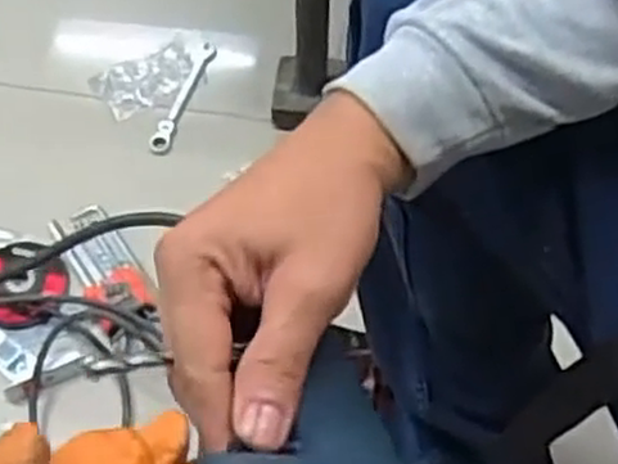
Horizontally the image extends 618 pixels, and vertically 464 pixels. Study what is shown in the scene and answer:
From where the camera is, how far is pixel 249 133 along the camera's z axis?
980 mm

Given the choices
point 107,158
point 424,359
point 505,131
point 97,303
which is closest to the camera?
point 505,131

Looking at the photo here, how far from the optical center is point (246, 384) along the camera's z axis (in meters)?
0.325

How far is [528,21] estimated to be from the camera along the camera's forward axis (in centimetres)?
35.9

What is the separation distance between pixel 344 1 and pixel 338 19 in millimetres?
32

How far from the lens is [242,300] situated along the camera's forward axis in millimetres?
343

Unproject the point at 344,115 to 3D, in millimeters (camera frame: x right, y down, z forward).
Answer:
(14, -45, 359)

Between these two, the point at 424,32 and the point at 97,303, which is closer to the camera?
the point at 424,32

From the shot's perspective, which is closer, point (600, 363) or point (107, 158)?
point (600, 363)

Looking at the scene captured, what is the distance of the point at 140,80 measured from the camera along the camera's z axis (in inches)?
40.03

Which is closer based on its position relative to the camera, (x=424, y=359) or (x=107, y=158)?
(x=424, y=359)

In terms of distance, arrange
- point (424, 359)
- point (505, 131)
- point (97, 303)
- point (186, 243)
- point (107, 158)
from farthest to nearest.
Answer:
point (107, 158) → point (97, 303) → point (424, 359) → point (505, 131) → point (186, 243)

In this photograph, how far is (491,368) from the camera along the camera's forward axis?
637 millimetres

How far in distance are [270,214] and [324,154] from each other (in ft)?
0.107

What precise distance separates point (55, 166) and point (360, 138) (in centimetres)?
63.4

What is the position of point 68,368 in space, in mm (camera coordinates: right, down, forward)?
(-213, 121, 816)

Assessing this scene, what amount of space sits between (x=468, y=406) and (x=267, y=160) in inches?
13.54

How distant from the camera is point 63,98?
987 mm

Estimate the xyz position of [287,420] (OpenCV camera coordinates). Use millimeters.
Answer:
(-8, 65, 325)

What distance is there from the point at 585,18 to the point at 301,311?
0.522 ft

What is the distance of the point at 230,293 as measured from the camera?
33.9 centimetres

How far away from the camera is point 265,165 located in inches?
13.91

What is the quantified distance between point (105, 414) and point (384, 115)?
556mm
